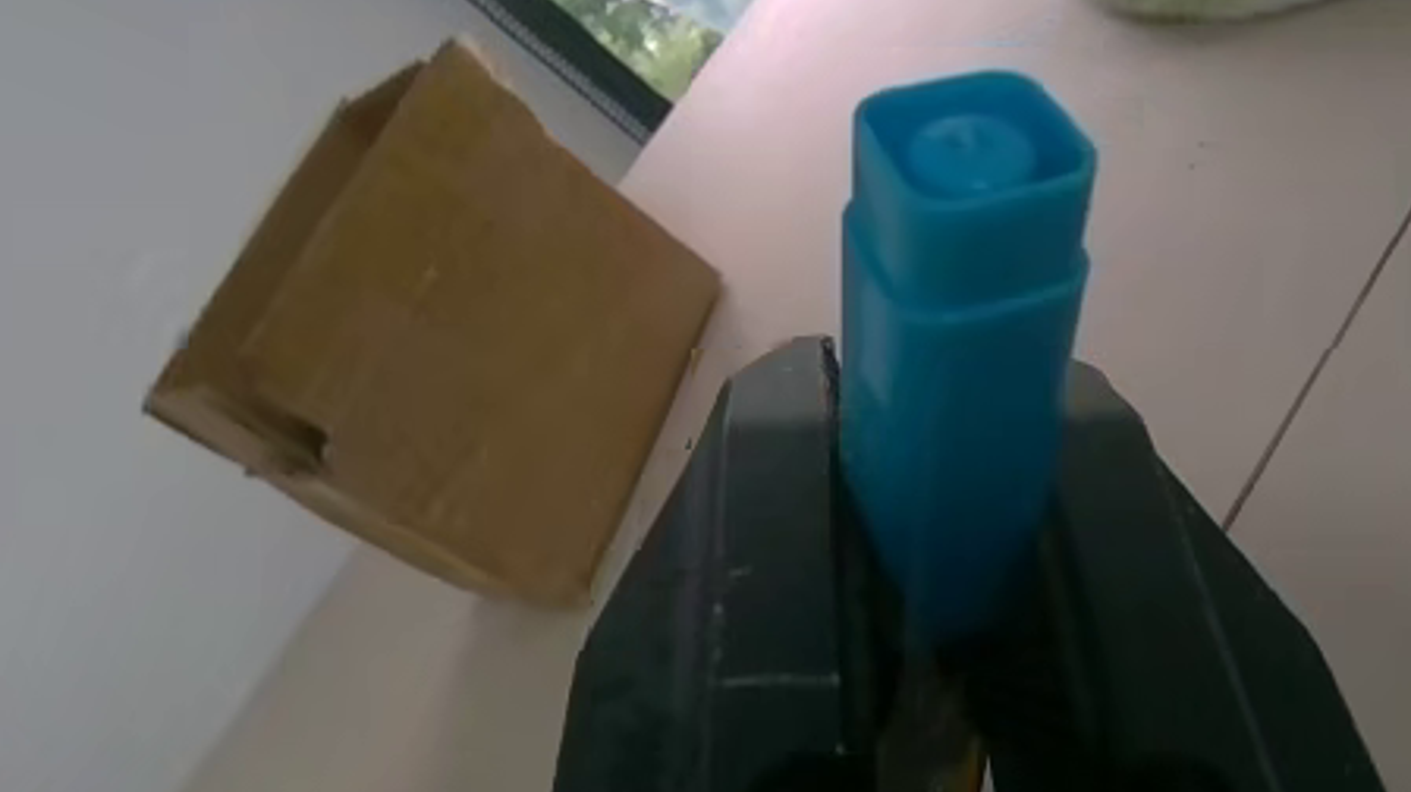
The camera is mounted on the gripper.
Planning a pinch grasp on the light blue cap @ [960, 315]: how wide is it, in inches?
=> 0.4 in
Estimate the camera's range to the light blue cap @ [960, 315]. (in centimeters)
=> 5.9 cm
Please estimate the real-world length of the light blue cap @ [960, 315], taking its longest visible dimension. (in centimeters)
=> 3.2 cm
